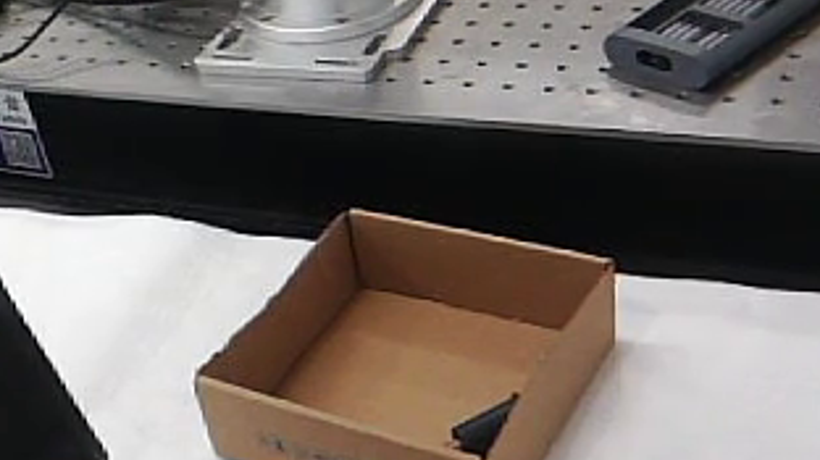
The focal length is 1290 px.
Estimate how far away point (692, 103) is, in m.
0.69
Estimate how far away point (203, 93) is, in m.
0.81
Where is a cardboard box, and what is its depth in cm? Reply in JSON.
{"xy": [358, 442], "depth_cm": 54.9}
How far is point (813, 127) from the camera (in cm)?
65.1
